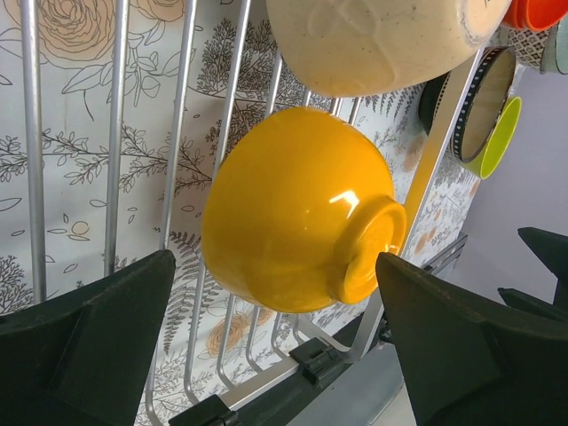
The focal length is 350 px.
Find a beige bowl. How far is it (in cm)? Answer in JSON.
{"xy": [348, 48], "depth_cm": 13.4}
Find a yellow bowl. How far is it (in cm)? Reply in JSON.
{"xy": [508, 128], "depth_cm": 49.6}
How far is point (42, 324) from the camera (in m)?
0.070
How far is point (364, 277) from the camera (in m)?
0.160
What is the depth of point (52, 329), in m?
0.071
